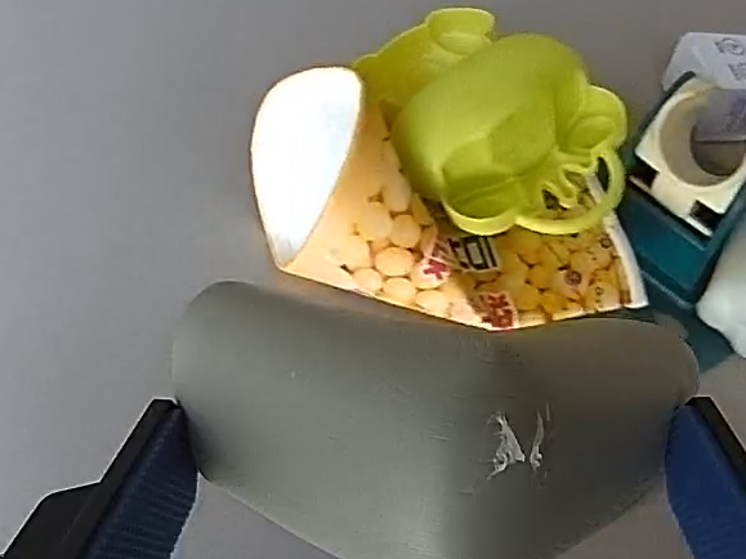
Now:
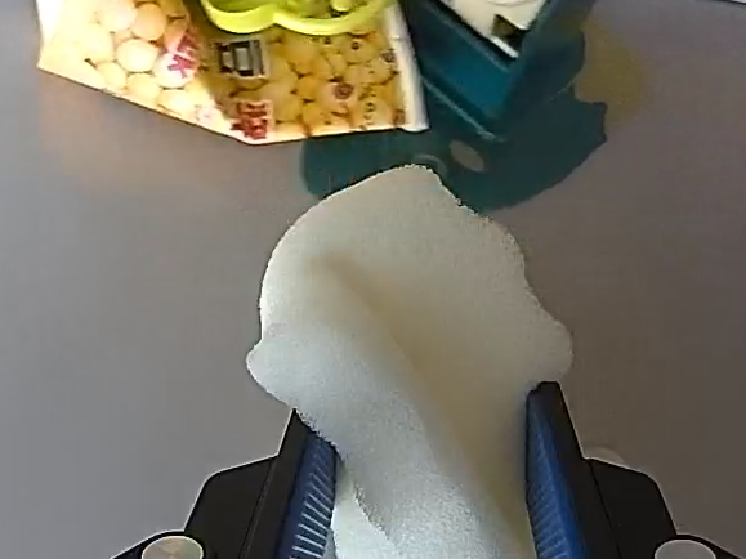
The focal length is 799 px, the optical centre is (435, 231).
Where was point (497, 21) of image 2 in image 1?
[696, 206]
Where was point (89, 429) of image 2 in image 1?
out of view
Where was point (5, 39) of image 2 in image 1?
[229, 241]
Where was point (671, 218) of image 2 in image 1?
out of view
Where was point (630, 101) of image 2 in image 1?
out of view
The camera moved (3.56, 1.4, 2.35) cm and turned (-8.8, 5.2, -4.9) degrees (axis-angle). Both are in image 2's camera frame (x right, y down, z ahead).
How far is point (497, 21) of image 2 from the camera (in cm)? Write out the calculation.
In image 1: (696, 206)
Lens distortion: too large to triangulate
Depth by eye ≈ 17.4 cm
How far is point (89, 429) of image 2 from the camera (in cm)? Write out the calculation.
In image 1: out of view, so can't triangulate
Depth by eye ≈ 13.9 cm
